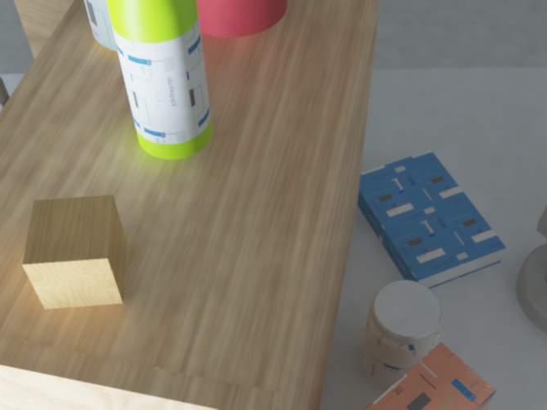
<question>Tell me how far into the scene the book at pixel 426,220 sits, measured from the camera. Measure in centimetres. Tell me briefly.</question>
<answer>Estimated at 93.3 centimeters.</answer>
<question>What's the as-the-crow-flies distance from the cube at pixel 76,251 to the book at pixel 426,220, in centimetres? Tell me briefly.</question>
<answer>Roughly 62.7 centimeters in a straight line.</answer>
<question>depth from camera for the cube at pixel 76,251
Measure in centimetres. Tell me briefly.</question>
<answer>That's 38.6 centimeters.</answer>
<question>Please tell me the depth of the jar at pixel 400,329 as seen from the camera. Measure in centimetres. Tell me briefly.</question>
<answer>Its depth is about 73.2 centimeters.</answer>
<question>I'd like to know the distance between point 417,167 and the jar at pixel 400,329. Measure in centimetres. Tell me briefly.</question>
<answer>Approximately 32.4 centimeters.</answer>
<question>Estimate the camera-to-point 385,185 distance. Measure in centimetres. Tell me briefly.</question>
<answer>It's roughly 97.2 centimeters from the lens.</answer>
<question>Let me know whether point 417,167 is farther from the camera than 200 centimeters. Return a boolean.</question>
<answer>false</answer>
